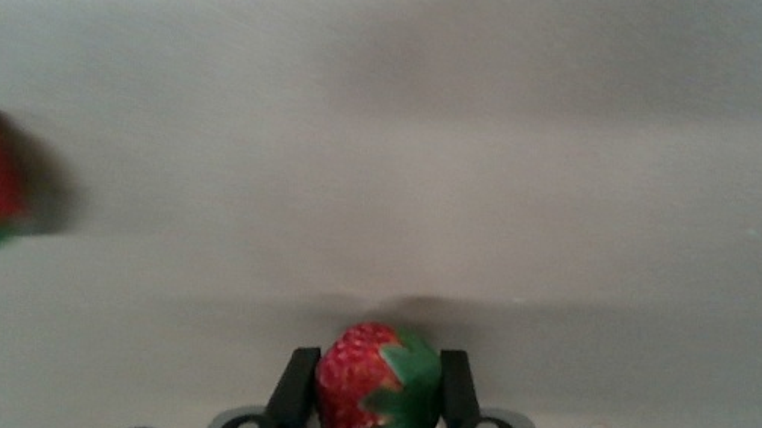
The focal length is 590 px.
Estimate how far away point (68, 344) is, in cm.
18.0
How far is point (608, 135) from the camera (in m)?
0.143
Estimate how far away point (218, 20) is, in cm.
14.4
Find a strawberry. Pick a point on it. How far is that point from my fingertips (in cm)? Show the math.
Where the fingertips would meet: at (384, 384), depth ≈ 16.4 cm
Strawberry: at (380, 374), depth ≈ 13.6 cm
Ahead = object depth − fingertip depth = 13.6 − 16.4 = -2.8 cm
Right of the fingertips ≈ 0.1 cm
Down from the fingertips ≈ -1.3 cm
Total distance = √(ahead² + right² + down²) = √((-2.8)² + 0.1² + (-1.3)²) = 3.1 cm
